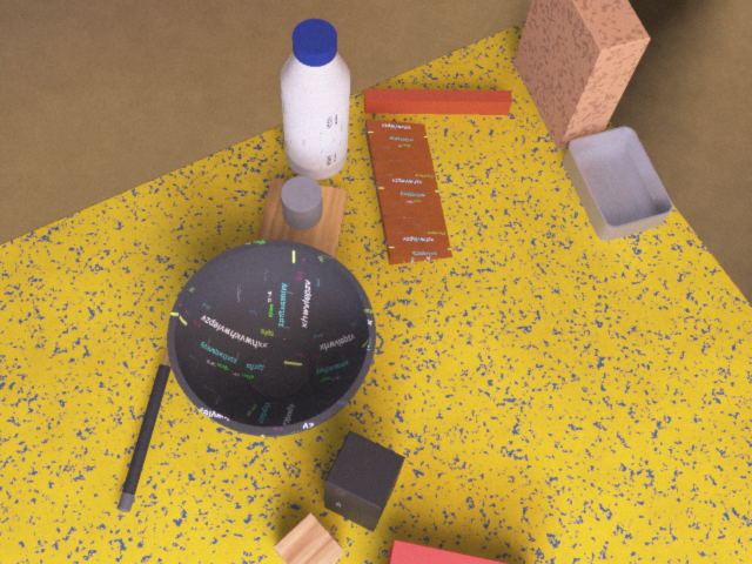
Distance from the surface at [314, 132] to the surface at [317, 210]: 58mm
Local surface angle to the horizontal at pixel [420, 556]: 0°
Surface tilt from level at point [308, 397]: 49°
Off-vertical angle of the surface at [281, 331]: 45°
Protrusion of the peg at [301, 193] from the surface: 29mm
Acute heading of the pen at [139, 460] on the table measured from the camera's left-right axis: 80°
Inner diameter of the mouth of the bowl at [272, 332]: 125mm
